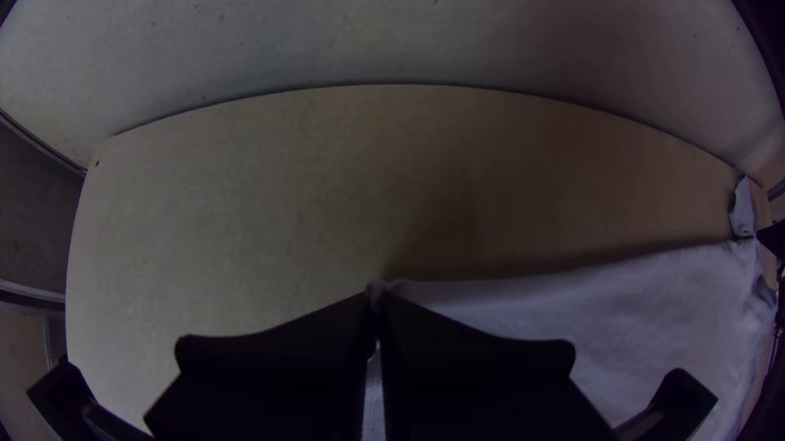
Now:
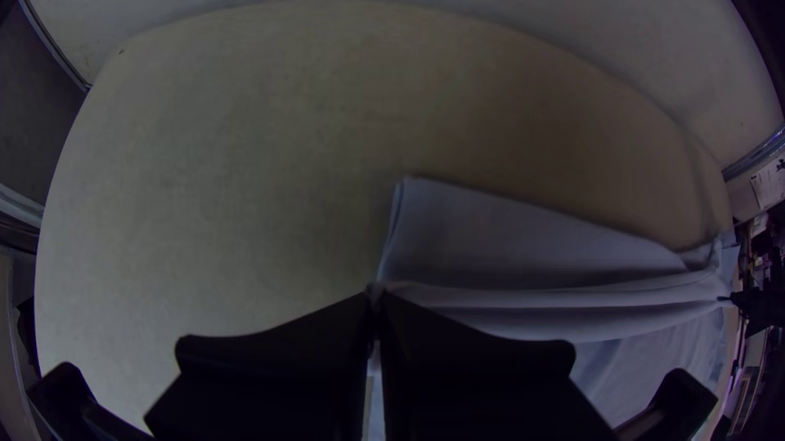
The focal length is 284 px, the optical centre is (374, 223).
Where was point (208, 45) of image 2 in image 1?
[175, 185]
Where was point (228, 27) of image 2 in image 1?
[194, 151]
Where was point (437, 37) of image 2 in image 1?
[491, 155]
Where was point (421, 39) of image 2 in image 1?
[467, 165]
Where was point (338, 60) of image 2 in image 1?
[344, 237]
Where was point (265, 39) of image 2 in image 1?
[239, 185]
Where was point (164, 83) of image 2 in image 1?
[139, 244]
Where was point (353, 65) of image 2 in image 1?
[366, 247]
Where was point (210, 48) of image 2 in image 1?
[177, 193]
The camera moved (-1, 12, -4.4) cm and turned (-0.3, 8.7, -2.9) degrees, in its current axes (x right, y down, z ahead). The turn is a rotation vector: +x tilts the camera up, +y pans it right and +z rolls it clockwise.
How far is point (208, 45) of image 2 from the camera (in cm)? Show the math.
Same point in image 1: (175, 185)
Lens distortion: too large to triangulate
Estimated depth ≈ 17.4 cm
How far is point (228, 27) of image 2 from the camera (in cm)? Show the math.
Same point in image 1: (194, 151)
Lens distortion: too large to triangulate
Estimated depth ≈ 18.1 cm
